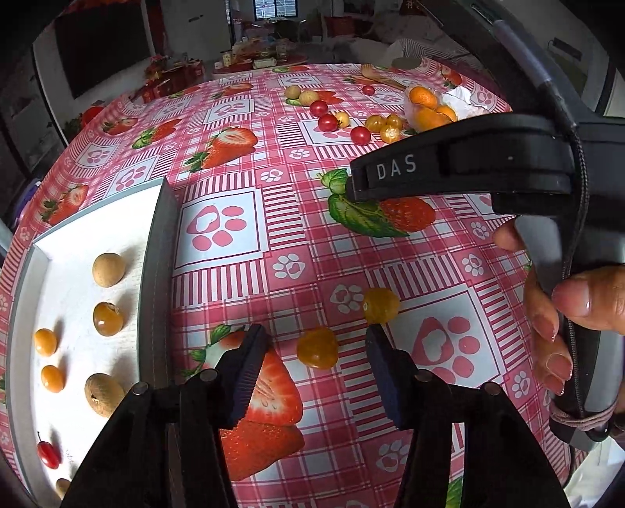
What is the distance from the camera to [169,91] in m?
1.967

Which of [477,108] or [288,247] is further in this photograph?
[477,108]

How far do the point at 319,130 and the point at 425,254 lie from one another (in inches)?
7.26

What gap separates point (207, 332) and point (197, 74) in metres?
4.164

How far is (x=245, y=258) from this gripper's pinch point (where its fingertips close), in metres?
0.064

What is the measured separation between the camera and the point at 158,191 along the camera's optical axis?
15.4 centimetres

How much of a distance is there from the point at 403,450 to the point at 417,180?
0.407 ft

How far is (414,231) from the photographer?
164mm

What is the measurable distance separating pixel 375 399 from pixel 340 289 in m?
0.066

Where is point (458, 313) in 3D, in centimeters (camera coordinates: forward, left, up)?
(13.1, -9.0, -2.9)

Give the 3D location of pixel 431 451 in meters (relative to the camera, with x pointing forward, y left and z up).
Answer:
(0.041, -0.029, -0.046)

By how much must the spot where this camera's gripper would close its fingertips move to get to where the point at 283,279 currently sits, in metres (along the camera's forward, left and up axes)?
(0.013, 0.018, 0.027)

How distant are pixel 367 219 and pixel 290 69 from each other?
0.494 meters

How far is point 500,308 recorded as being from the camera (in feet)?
0.428

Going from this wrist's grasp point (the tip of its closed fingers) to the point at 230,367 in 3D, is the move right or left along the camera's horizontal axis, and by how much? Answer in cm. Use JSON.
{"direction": "left", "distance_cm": 3.0}

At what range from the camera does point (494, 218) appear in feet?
0.576

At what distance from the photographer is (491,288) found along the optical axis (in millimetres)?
138

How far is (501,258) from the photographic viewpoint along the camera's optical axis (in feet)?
0.497

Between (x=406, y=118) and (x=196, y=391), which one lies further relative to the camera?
(x=406, y=118)

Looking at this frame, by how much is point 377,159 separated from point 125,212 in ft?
0.654

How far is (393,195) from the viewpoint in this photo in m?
0.075

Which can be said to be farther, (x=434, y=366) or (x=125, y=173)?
(x=125, y=173)

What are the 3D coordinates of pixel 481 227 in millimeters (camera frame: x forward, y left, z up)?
(168, -142, 34)

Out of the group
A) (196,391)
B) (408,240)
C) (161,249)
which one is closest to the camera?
(196,391)

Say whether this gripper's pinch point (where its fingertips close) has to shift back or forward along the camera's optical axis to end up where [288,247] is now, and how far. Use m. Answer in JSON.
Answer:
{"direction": "forward", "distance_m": 0.025}

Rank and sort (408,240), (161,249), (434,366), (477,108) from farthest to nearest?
(477,108) > (408,240) > (161,249) > (434,366)

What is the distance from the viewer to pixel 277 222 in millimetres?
167
